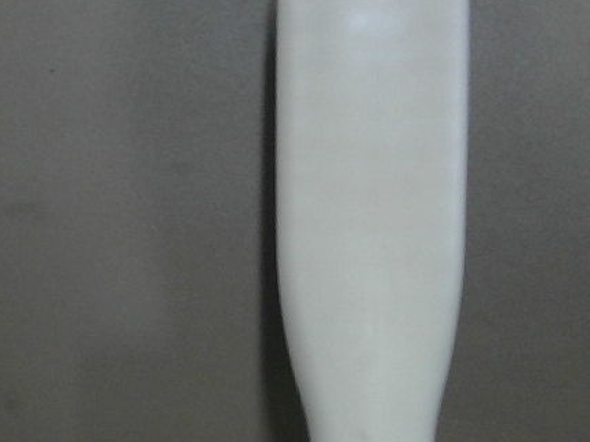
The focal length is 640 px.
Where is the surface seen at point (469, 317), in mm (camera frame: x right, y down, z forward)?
(51, 28, 183)

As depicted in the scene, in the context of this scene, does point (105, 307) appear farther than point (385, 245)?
Yes

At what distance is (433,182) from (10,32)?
134mm

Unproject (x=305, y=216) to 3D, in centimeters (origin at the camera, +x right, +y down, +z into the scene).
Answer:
(0.2, -0.1, 14.6)

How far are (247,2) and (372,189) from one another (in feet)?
0.261

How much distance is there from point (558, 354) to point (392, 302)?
0.069m

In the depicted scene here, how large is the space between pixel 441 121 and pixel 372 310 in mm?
47

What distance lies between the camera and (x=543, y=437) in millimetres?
180

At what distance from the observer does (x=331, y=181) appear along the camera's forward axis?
14.6cm

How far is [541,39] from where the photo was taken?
0.188 metres

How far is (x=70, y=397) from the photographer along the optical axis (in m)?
0.186

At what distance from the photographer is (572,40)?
18.7cm

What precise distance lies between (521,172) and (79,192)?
0.426ft

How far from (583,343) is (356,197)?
0.289ft

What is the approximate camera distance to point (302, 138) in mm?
148

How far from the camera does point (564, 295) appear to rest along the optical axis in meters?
0.183

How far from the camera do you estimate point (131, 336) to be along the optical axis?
18.6 centimetres

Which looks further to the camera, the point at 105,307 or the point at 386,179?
the point at 105,307

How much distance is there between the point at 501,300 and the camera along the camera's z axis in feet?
0.601

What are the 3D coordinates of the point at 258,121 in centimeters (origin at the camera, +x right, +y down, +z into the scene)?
(-1.1, -2.9, 18.9)

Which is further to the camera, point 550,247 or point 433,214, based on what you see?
point 550,247
